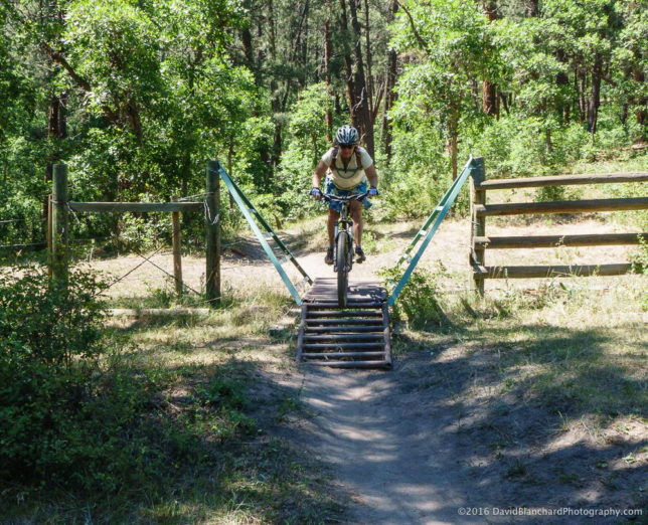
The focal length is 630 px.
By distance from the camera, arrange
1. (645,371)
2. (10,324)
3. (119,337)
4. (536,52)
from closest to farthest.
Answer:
1. (10,324)
2. (645,371)
3. (119,337)
4. (536,52)

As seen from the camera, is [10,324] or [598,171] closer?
[10,324]

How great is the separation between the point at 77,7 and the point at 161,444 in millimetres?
11631

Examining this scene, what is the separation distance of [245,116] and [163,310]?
9683mm

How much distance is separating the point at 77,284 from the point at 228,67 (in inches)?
484

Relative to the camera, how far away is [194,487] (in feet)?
12.9

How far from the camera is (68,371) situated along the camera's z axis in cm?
404

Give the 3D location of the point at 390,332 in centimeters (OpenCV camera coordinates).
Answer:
(82, 86, 781)

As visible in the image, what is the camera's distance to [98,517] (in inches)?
138

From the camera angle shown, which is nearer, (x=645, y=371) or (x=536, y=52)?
(x=645, y=371)

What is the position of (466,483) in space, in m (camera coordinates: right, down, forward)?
(0.96, 1.49, 4.28)

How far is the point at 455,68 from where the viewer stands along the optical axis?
1568 cm

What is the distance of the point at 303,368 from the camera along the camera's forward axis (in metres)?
6.73

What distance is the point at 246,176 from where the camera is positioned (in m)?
22.2

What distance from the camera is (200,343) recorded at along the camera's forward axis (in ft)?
23.4

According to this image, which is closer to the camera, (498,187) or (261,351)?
(261,351)

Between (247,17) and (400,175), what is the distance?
9223 mm

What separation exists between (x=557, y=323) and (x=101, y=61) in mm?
10838

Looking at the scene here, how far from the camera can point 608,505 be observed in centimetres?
356

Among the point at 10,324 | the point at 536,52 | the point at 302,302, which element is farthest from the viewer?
the point at 536,52

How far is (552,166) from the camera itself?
19.4 meters

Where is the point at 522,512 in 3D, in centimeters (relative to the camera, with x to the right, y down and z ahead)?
(118, 148, 376)

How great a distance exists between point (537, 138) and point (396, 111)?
19.6 feet
